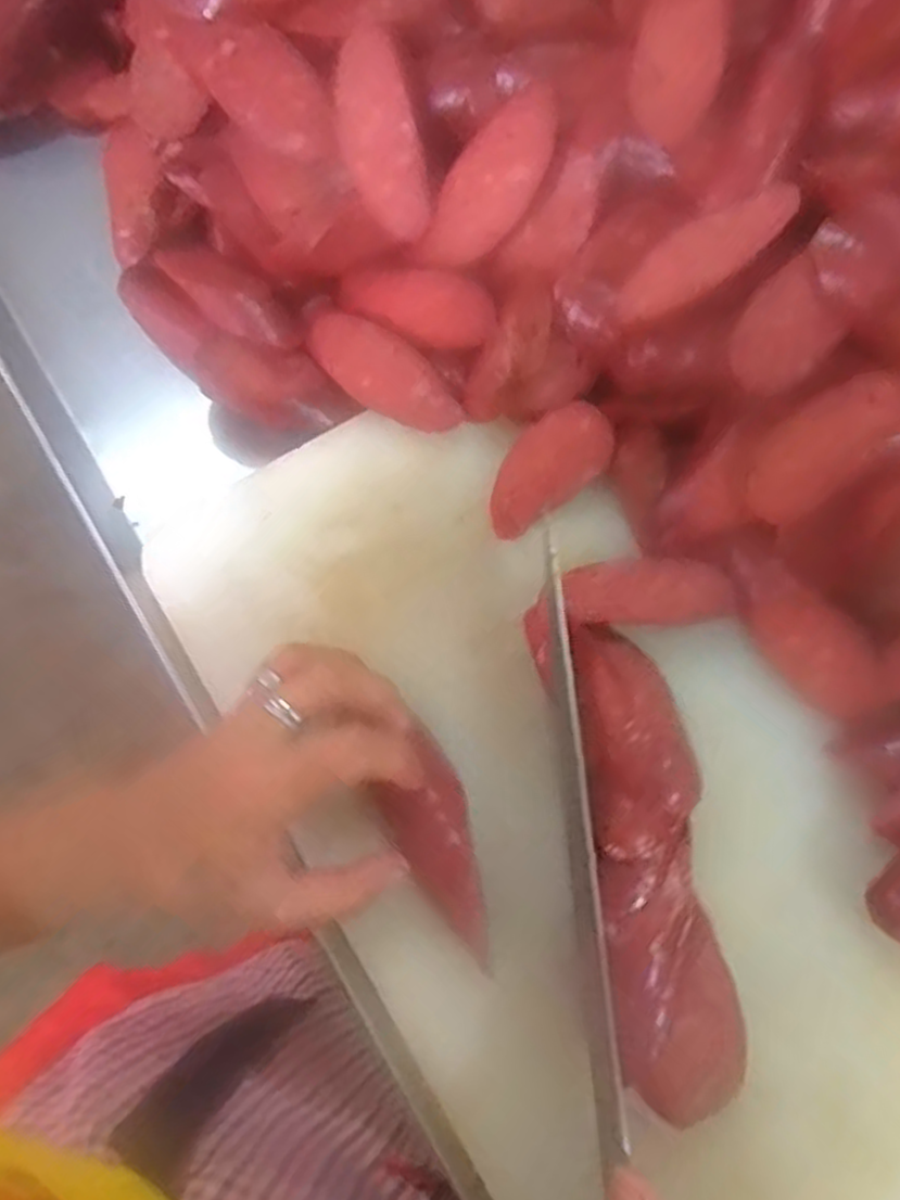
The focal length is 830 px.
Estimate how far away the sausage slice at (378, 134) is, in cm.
37.8
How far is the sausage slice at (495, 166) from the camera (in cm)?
36.7
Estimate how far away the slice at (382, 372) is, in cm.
40.3
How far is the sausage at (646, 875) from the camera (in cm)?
34.1
